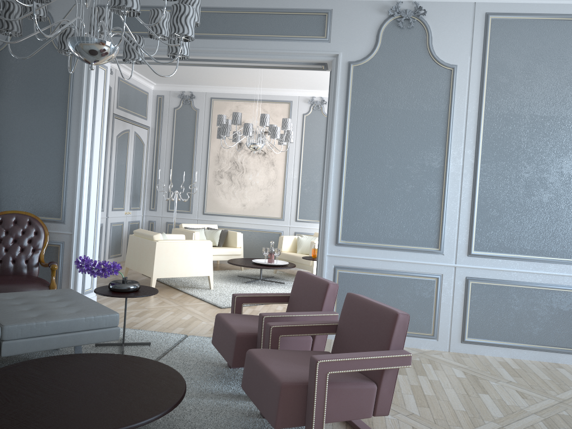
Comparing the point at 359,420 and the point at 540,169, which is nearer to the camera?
the point at 359,420

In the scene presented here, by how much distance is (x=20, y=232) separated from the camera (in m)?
3.98

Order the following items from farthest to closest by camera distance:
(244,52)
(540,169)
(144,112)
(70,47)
(144,112) > (244,52) > (540,169) > (70,47)

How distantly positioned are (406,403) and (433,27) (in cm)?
271

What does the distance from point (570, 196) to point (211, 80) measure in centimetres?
515

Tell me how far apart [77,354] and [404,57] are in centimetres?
303

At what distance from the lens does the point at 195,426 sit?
7.43ft

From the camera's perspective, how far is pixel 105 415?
5.97 feet

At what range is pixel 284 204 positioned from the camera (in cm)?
760

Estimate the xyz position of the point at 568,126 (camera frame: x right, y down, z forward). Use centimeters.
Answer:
(209, -59, 366)

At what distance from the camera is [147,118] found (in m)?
7.76

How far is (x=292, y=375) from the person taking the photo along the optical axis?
2.03 m

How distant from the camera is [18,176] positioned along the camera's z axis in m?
4.24

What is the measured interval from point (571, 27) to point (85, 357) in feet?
12.8

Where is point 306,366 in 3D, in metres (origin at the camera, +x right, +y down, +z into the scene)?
(0.09, 0.70, 2.18)

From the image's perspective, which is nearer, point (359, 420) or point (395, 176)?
point (359, 420)

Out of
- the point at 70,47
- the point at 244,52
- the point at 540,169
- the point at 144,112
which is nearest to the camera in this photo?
the point at 70,47

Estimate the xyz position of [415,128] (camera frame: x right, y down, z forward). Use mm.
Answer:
(998, -592, 3806)

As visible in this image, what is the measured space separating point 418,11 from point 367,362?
112 inches

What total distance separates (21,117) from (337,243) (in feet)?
9.47

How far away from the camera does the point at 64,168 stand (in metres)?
4.17

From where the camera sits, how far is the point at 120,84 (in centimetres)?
683
